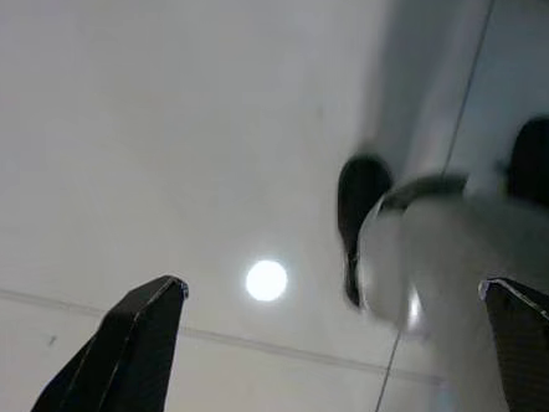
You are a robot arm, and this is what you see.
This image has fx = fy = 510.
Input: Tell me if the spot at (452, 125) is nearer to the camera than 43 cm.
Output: No
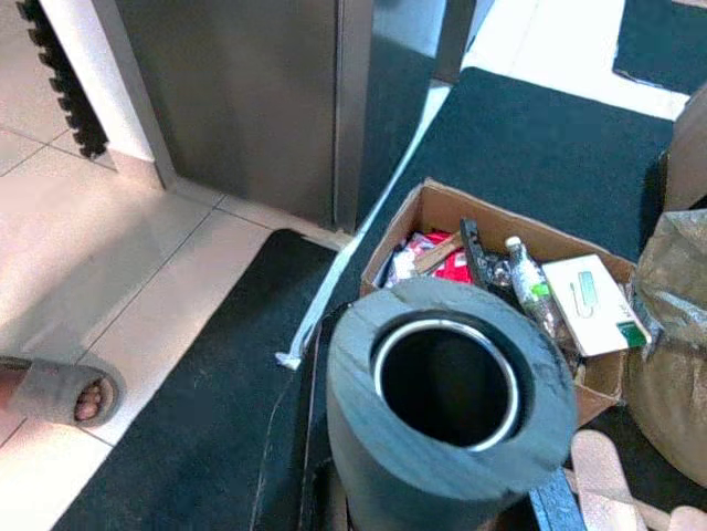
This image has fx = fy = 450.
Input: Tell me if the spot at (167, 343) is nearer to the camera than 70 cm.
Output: No
